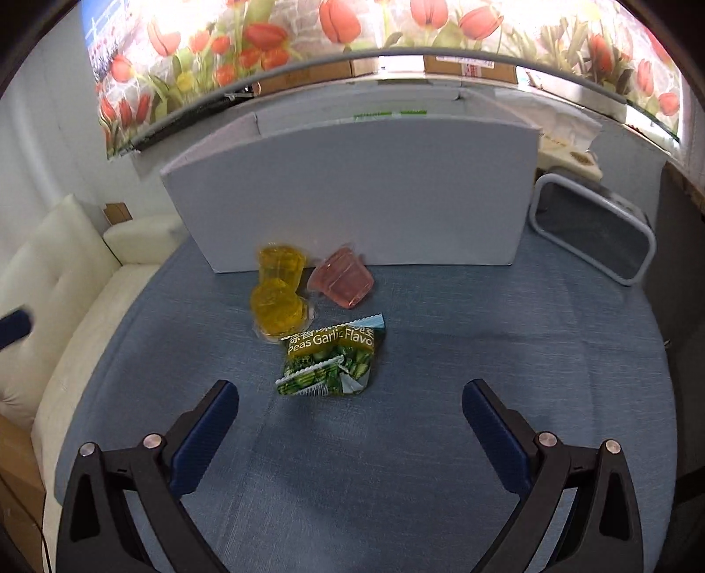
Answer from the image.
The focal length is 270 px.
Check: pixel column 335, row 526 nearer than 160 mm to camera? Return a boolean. True
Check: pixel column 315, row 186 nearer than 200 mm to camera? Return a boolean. True
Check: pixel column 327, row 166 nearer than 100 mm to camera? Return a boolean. False
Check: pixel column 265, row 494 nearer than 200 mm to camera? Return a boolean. True
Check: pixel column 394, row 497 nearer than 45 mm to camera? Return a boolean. False
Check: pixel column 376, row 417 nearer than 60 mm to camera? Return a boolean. False
